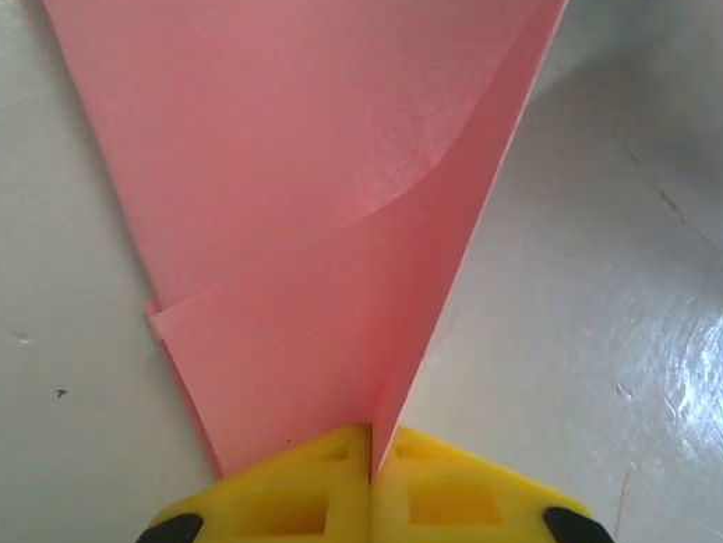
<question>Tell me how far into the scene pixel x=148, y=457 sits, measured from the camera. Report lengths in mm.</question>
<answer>Approximately 83 mm</answer>
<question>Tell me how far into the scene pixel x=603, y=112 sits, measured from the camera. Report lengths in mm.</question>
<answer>Approximately 150 mm</answer>
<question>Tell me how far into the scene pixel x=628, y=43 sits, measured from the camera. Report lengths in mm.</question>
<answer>Approximately 162 mm</answer>
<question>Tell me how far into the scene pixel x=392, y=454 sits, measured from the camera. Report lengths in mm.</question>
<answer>Approximately 80 mm</answer>
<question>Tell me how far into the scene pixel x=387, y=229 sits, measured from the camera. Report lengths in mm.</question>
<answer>Approximately 110 mm</answer>
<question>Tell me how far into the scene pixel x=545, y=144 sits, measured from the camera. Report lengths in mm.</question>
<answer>Approximately 136 mm</answer>
